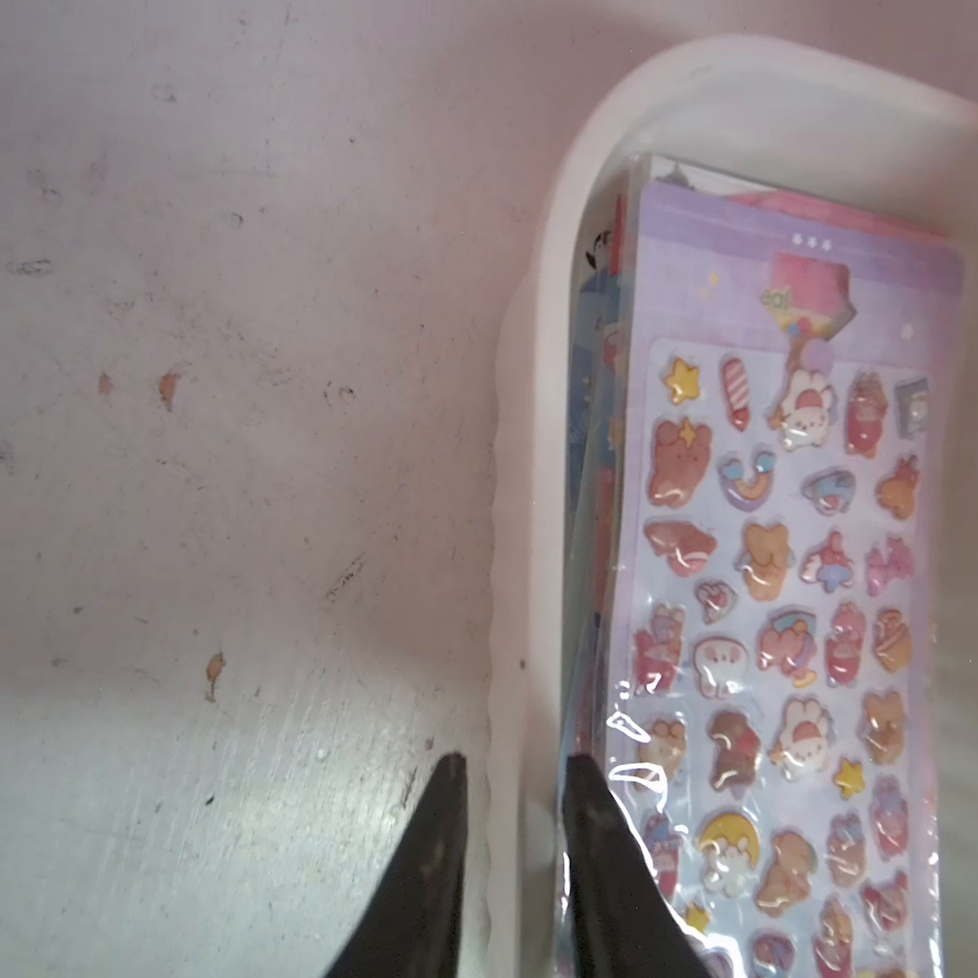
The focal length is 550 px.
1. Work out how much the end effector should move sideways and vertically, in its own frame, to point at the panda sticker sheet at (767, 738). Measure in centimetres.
It's 6.2cm to the right and 2.3cm down in the gripper's frame.
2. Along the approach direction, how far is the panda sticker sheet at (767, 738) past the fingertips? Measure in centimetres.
2.9cm or so.
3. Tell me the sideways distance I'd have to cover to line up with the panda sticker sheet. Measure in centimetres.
Close to 6.2cm to the right.
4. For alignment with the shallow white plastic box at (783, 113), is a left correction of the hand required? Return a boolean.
false
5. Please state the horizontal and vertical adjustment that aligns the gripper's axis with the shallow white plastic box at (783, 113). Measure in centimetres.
It's 5.7cm to the right and 10.1cm up.
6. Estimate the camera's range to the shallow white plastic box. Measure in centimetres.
That's 11.4cm.
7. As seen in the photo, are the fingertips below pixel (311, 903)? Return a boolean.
False.
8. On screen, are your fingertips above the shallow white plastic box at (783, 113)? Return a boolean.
False.
